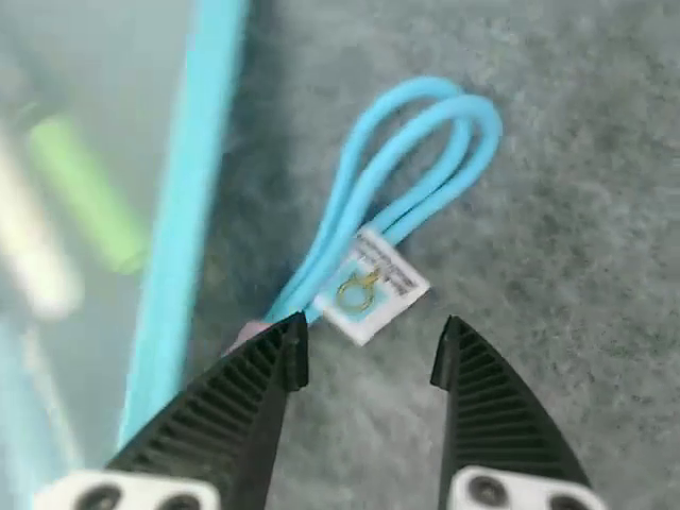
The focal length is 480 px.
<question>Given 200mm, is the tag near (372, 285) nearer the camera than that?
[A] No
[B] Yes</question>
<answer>B</answer>
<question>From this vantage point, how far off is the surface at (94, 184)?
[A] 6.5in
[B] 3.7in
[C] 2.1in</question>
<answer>A</answer>
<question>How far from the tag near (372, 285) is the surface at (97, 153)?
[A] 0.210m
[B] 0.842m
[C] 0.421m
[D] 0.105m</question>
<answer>D</answer>
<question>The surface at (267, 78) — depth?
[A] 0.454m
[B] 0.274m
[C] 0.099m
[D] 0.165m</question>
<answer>D</answer>
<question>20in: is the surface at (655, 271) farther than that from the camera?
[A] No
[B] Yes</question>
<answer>A</answer>
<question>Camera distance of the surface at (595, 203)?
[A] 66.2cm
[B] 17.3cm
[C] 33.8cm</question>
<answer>B</answer>
